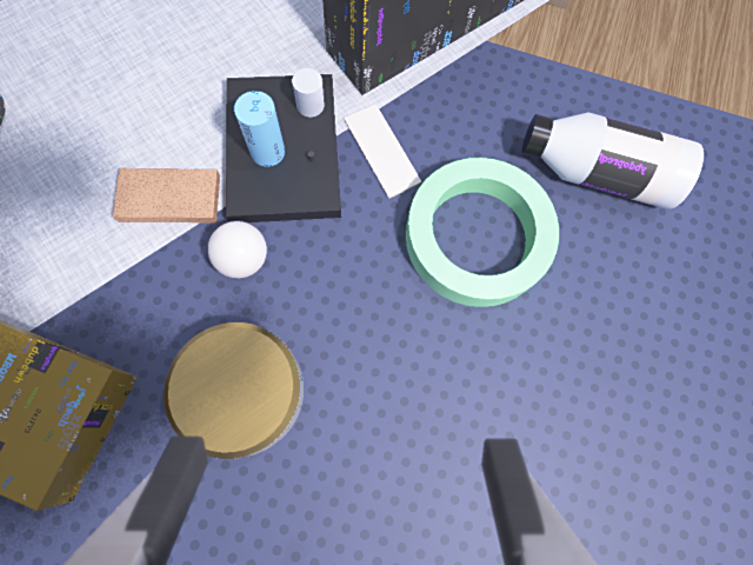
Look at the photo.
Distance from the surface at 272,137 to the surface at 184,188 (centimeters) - 8 cm
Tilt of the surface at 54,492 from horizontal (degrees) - 90°
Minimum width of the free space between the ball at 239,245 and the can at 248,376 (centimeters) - 3 cm
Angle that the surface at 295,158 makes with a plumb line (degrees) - 90°
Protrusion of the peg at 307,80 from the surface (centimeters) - 3 cm
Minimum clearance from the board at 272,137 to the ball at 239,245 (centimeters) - 1 cm
